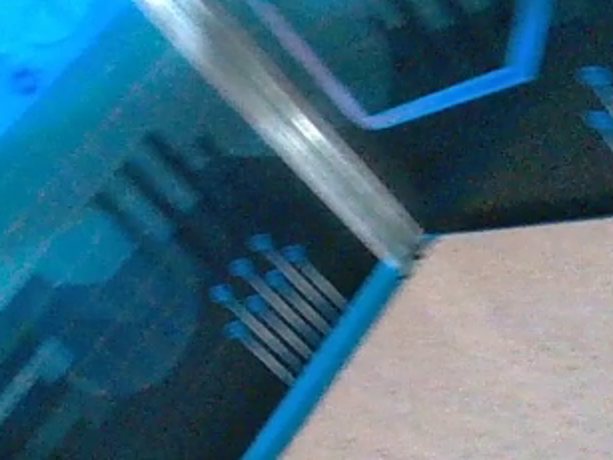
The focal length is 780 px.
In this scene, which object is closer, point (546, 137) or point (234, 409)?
point (546, 137)

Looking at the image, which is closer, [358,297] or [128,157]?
[128,157]

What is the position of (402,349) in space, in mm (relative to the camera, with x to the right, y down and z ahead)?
(90, 115, 768)

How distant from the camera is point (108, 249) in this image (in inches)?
30.66

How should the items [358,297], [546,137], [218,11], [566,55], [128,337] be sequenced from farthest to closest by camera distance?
[358,297], [218,11], [128,337], [546,137], [566,55]

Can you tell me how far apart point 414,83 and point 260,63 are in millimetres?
185

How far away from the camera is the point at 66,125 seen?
0.77 m

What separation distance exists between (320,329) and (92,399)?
0.912 ft

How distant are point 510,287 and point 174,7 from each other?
0.44m

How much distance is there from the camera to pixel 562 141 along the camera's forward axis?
697mm

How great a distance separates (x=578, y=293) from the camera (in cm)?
65.8

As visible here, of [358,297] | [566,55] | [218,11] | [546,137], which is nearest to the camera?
[566,55]

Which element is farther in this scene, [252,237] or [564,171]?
[252,237]

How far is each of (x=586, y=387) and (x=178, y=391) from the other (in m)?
0.41

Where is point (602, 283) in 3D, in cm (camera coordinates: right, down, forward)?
(22.9, 4.3, 64.6)

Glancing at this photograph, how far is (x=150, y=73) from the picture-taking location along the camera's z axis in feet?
2.70

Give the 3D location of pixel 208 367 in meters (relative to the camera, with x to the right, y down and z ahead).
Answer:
(-0.105, 0.147, 0.826)

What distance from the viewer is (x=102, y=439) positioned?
0.76m

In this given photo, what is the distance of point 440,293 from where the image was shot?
79.9 centimetres

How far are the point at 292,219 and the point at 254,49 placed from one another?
191 mm

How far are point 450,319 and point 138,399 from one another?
12.53 inches

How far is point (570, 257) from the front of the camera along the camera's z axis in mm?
699

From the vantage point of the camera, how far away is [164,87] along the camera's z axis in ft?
2.72
